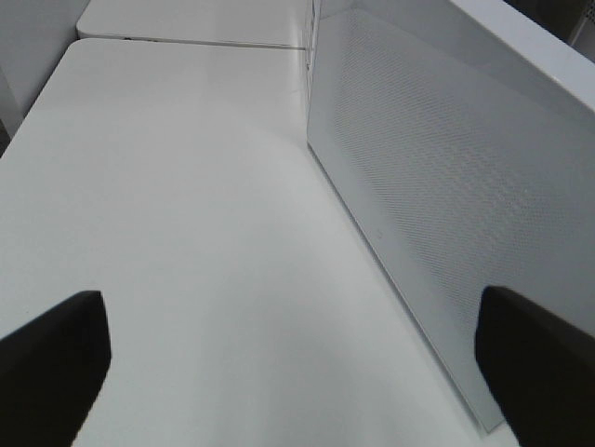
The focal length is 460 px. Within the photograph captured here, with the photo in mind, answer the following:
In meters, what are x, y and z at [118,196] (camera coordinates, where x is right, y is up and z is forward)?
(-0.180, 0.006, 0.469)

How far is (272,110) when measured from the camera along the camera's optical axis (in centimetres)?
57.7

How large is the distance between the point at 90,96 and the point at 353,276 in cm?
40.7

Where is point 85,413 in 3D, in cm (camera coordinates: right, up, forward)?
(-4.9, -5.0, 10.9)

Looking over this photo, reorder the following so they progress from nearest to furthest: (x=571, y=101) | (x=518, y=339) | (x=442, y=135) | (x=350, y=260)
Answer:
1. (x=518, y=339)
2. (x=571, y=101)
3. (x=442, y=135)
4. (x=350, y=260)

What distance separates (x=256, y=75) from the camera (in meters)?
0.628

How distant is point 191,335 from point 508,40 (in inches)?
11.85

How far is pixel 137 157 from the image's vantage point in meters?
0.510

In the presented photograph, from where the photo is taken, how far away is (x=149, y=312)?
383 millimetres

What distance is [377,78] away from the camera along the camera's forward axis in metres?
0.357

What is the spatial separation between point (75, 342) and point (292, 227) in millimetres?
351

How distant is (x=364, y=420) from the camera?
332 millimetres

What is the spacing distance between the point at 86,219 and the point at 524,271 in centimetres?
38.1

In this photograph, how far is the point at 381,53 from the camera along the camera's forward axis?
1.133ft

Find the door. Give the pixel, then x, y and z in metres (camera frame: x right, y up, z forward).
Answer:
(446,214), at (0.102, -0.008, 0.312)

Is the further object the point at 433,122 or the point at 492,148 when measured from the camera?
the point at 433,122

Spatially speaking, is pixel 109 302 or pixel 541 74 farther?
pixel 109 302

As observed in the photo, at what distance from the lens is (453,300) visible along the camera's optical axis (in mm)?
331
